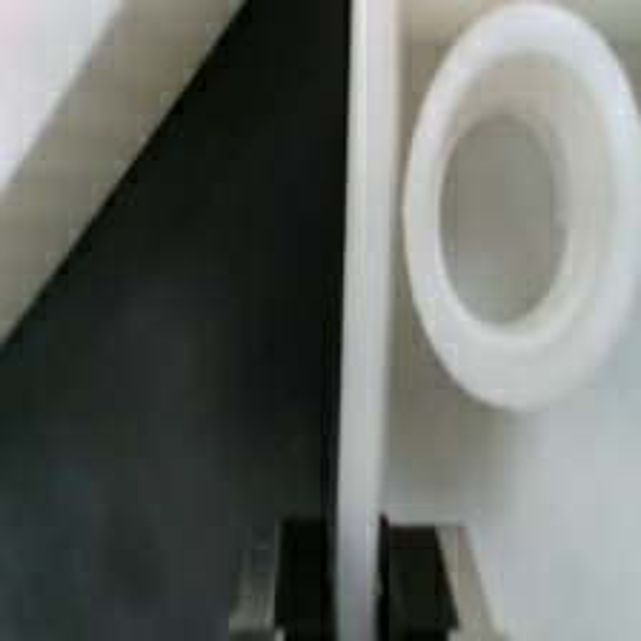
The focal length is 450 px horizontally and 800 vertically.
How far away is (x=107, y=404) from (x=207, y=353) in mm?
31

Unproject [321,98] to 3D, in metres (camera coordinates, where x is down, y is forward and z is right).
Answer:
(-0.028, 0.104, -0.001)

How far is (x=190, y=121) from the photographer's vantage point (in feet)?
0.365

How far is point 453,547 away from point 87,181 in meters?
0.096

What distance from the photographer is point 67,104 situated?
3.39 inches

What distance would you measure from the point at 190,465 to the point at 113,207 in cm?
4.2

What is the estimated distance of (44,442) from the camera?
4.99 inches

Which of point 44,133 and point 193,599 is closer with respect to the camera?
point 44,133

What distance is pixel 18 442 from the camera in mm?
129

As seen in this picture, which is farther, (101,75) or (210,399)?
(210,399)

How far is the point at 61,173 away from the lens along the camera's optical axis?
0.096 metres

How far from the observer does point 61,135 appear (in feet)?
0.295

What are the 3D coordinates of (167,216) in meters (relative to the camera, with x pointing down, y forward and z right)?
(-0.014, 0.114, -0.040)

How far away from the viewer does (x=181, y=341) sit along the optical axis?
116 mm

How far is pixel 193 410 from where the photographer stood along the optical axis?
0.116 m

